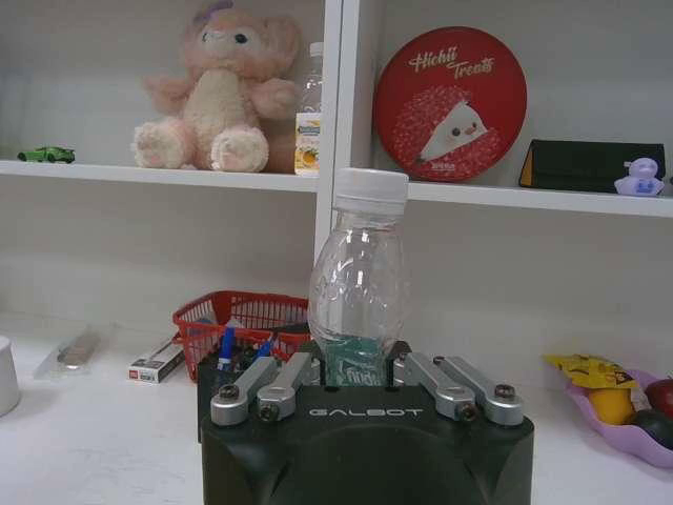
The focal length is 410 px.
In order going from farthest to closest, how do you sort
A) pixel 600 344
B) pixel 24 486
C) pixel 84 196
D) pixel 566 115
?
1. pixel 84 196
2. pixel 600 344
3. pixel 566 115
4. pixel 24 486

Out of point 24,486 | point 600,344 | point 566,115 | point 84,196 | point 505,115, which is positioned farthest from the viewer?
point 84,196

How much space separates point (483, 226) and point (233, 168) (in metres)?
0.415

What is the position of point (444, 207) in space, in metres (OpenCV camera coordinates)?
(0.191, -0.079, 0.696)

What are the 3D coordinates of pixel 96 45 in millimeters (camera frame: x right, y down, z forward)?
(-446, -396, 772)

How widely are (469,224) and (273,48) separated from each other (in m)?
0.425

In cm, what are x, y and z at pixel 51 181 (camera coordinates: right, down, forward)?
(-58.2, -15.2, 84.6)

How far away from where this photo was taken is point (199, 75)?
647 millimetres

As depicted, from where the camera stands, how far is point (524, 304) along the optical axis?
0.699m

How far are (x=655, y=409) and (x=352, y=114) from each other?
1.945ft

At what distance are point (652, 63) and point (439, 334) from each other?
0.523m

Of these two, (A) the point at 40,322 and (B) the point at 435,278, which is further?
(A) the point at 40,322

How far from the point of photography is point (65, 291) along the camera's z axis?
0.895 m

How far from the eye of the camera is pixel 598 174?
1.806ft

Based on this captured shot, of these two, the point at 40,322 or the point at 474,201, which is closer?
the point at 474,201

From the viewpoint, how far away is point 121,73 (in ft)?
2.533

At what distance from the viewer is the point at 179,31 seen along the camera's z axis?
0.732m

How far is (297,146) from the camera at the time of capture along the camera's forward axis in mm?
534

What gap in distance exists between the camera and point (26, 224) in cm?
88.4

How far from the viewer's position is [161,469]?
48.0 cm

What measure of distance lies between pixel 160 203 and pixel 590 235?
0.770 metres

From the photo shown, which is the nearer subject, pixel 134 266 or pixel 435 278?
pixel 435 278

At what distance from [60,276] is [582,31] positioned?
1073 millimetres
